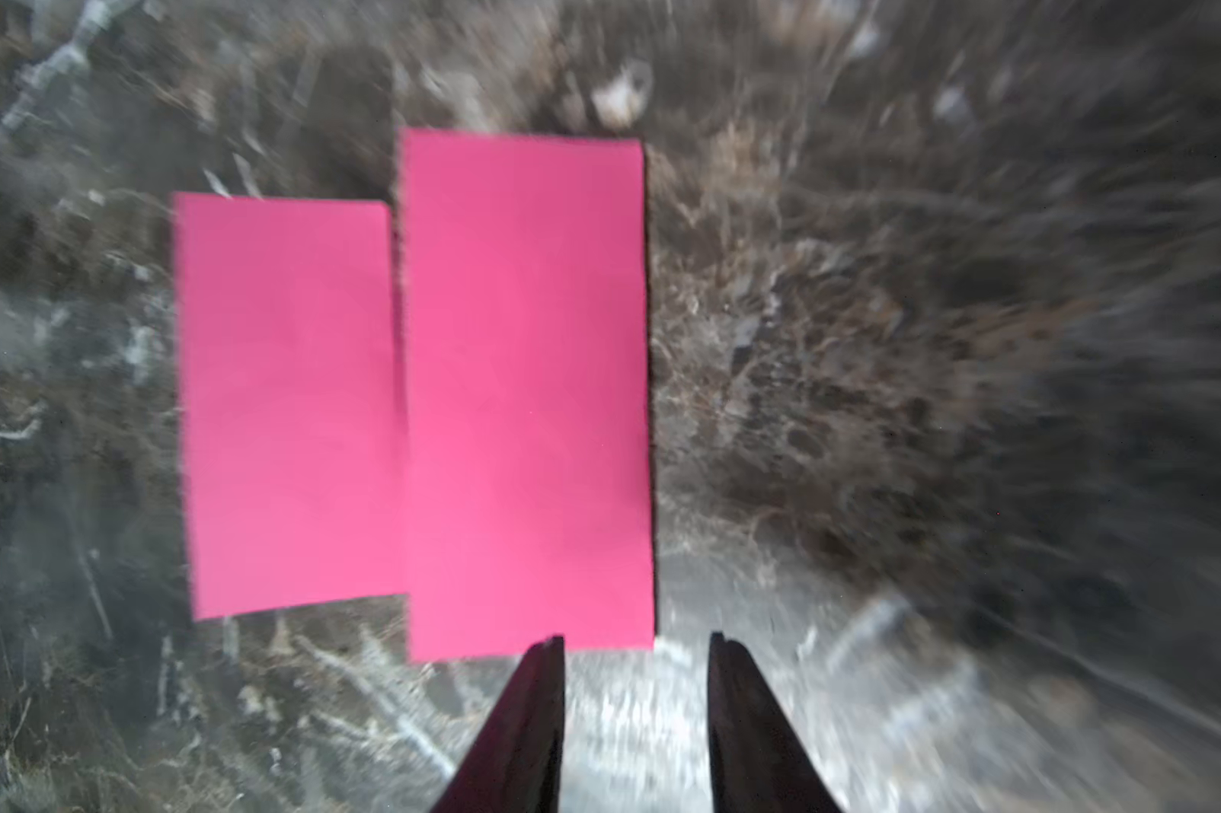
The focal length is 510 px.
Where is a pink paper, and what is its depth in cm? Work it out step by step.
Pixel: (481, 402)
Edge pixels: (408, 395), (646, 390)
Size in the image = sqrt((646 - 408)**2 + (395 - 390)**2) = 238 px
True size ~ 6.3 cm
Distance = focal length * true size / size in the image = 510 * 6.3 / 238 = 13.5 cm
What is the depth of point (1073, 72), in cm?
9.6
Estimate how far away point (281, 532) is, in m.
0.16
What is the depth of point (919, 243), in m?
0.11
